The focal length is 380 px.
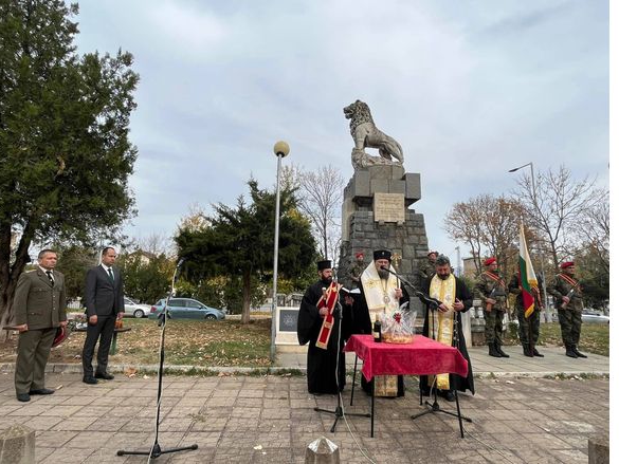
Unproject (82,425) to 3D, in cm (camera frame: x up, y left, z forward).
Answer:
(-219, 257, 422)

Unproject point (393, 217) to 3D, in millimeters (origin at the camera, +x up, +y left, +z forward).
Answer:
(451, -2537, 11580)

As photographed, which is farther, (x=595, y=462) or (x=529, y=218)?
(x=529, y=218)

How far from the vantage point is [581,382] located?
6.77m

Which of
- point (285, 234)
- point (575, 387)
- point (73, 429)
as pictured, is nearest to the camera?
point (73, 429)

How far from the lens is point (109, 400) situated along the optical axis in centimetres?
514

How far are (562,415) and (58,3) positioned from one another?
13046mm

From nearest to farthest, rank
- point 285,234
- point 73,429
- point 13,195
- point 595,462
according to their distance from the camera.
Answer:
point 595,462 → point 73,429 → point 13,195 → point 285,234

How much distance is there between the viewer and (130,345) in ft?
30.2

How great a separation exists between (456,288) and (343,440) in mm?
2854

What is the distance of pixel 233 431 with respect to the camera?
4133 mm

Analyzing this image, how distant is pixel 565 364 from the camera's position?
8.11 meters

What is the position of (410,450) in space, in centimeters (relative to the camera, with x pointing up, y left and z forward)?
(-216, -99, 375)

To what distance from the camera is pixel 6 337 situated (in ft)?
29.3

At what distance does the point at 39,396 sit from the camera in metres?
5.20

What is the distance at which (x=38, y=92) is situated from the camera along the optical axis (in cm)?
809

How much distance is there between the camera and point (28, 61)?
8.00m

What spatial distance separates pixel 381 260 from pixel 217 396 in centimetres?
302

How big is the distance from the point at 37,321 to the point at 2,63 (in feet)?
20.8

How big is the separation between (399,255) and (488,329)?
317 centimetres

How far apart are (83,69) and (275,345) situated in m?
7.86

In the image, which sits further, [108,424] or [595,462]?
[108,424]

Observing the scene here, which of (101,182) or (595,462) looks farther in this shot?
(101,182)
